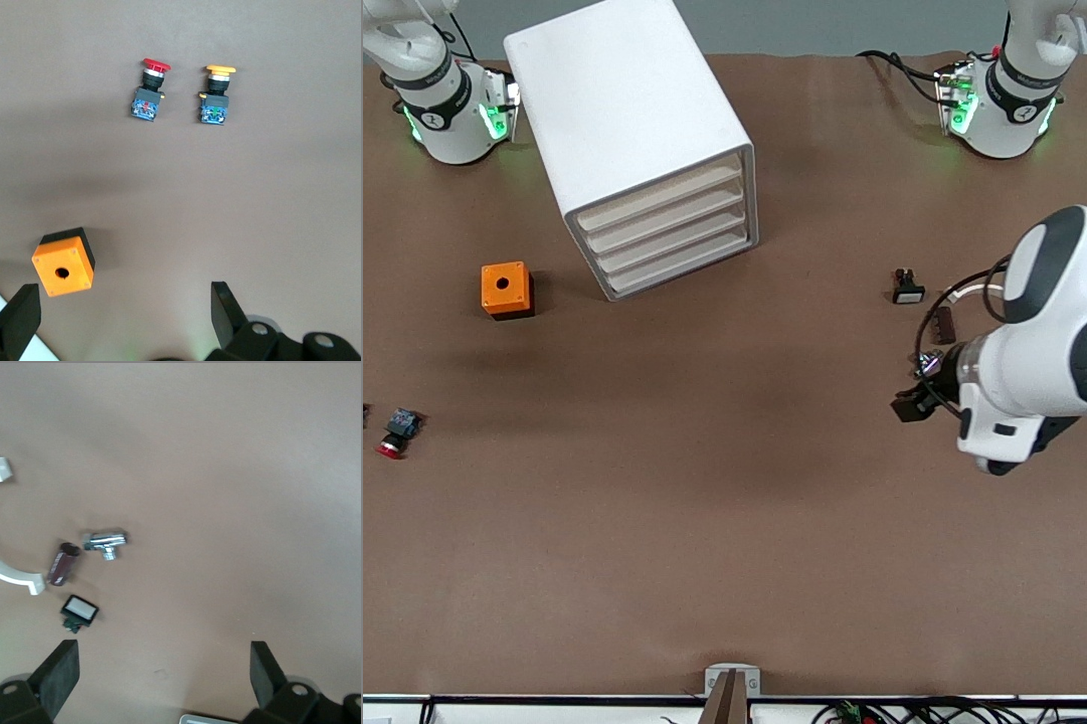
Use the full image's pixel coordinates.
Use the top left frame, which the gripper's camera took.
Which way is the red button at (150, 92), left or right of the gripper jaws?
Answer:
Pretty sure it's right.
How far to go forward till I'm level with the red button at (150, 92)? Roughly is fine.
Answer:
25 centimeters ahead.
